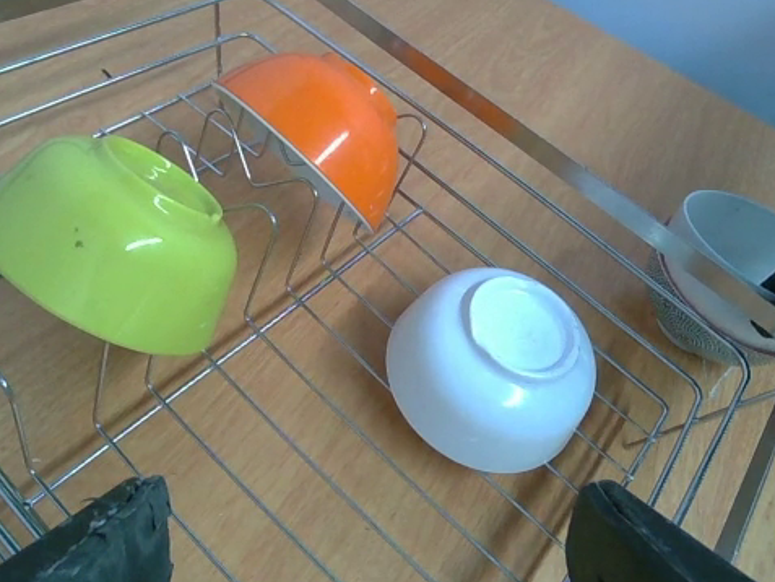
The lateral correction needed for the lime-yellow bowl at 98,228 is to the left.
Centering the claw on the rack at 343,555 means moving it 1.3 centimetres to the left and 17.5 centimetres down.
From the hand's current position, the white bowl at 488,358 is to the right.
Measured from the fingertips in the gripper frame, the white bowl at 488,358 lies 5.4 centimetres to the right, 8.8 centimetres down and 18.5 centimetres forward.
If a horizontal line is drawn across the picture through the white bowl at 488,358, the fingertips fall below it.
